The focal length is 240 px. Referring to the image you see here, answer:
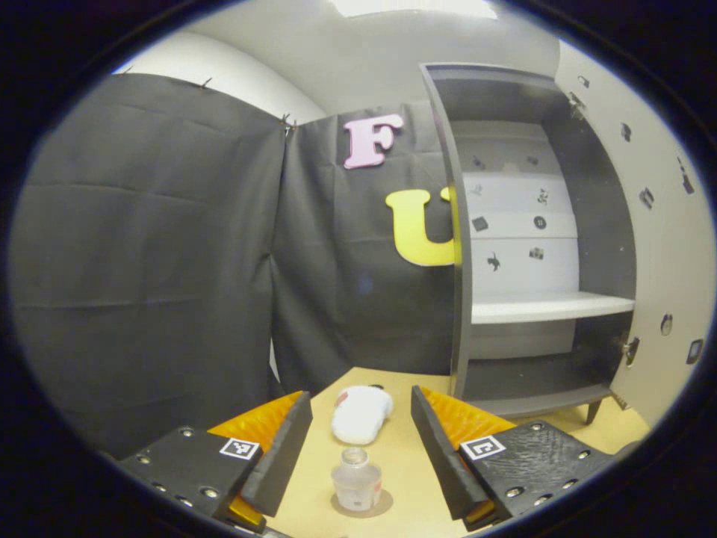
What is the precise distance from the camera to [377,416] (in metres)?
0.430

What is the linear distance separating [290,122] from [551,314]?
162.7 cm

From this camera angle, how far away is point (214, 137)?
2.473 ft

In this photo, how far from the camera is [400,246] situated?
843mm

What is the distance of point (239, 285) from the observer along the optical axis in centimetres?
87.2

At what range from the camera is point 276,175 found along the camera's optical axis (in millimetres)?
1101

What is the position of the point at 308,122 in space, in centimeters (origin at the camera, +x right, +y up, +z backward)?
(-29.6, 96.8, -112.9)

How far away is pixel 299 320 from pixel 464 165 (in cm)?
91.9

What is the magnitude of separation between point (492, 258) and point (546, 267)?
6.78 inches

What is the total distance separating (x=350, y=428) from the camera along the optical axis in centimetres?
39.9

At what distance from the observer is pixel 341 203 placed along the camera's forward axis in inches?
37.74

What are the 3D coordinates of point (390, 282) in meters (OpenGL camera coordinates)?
(0.117, -0.057, -0.852)

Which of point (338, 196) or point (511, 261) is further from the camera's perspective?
point (338, 196)

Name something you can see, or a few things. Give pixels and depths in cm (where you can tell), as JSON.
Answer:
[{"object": "white fluffy cloth", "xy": [361, 413], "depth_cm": 42.8}, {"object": "table", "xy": [422, 486]}, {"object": "clear capless bottle", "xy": [356, 486]}, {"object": "grey cabinet", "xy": [534, 246], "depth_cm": 53.6}]

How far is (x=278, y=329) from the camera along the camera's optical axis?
3.312 feet

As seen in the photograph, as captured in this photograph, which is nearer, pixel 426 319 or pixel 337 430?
pixel 337 430

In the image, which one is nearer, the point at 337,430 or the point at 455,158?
the point at 455,158

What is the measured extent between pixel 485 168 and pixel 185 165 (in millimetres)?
1059
